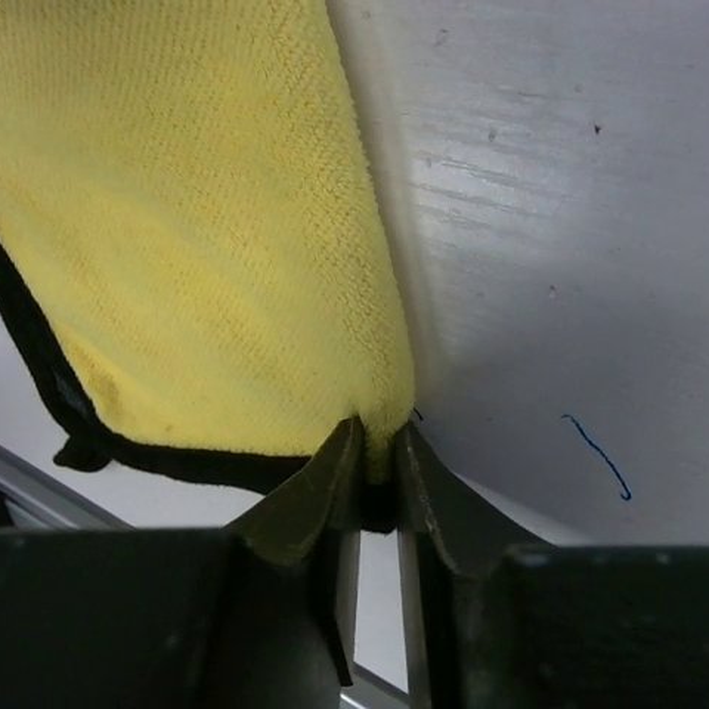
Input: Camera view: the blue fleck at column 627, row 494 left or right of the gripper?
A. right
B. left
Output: A.
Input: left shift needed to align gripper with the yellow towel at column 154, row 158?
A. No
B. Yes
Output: B.
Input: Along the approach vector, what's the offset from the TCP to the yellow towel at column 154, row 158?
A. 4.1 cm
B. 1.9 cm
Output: A.
